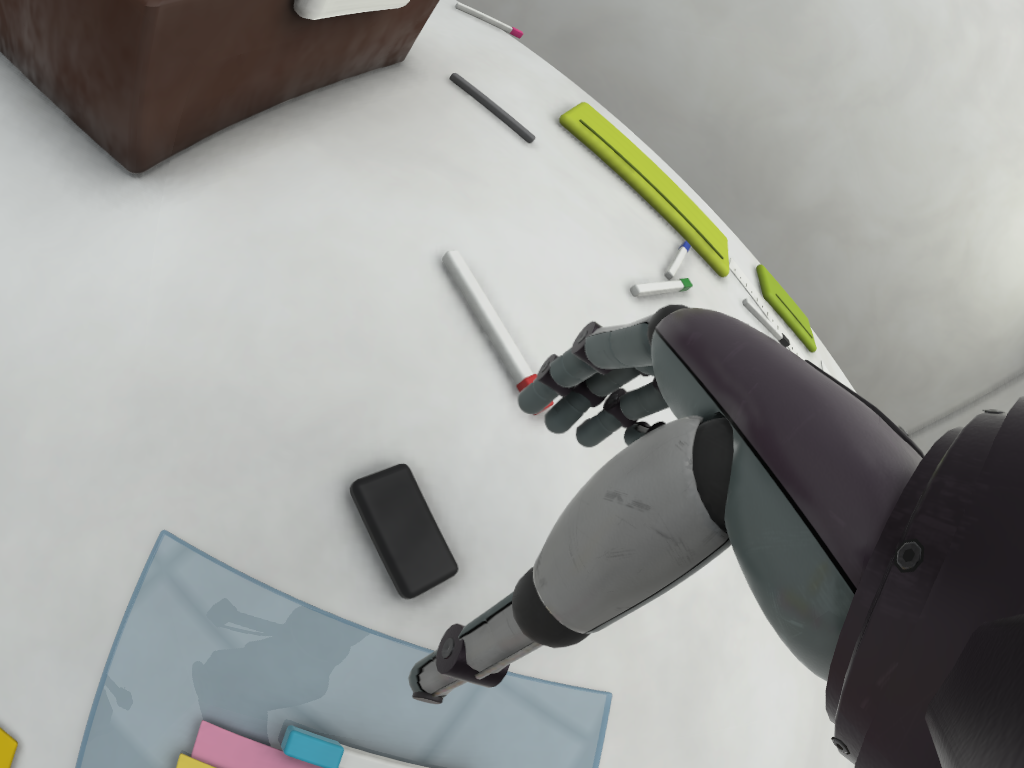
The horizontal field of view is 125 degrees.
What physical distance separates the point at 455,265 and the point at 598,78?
47.30 inches

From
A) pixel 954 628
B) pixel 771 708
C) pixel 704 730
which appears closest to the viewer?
pixel 954 628

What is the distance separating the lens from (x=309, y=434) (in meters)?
0.23

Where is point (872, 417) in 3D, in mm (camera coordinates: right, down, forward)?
(61, 6, 63)

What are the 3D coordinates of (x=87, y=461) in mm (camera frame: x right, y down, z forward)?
(-203, 37, 156)

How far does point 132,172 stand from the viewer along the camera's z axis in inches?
8.63

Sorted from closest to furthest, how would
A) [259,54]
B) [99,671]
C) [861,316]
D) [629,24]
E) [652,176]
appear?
[99,671]
[259,54]
[652,176]
[629,24]
[861,316]

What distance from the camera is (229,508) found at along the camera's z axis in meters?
0.19

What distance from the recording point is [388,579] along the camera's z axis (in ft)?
0.73

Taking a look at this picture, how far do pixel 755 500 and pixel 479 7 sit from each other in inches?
61.41

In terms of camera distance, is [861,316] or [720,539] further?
[861,316]

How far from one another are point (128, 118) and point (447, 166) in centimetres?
28.9

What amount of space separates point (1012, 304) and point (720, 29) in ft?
4.79

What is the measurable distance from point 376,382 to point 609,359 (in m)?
0.16

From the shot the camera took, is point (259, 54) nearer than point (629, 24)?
Yes

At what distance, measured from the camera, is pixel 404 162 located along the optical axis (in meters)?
0.38

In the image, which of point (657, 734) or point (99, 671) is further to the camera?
point (657, 734)

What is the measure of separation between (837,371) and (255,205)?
119.6cm

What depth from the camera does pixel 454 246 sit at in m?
0.36

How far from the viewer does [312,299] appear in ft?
0.89

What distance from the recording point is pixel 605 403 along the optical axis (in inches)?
8.74

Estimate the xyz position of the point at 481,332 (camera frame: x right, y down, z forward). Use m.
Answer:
(-0.022, -0.037, 0.338)

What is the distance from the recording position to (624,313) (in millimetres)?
462
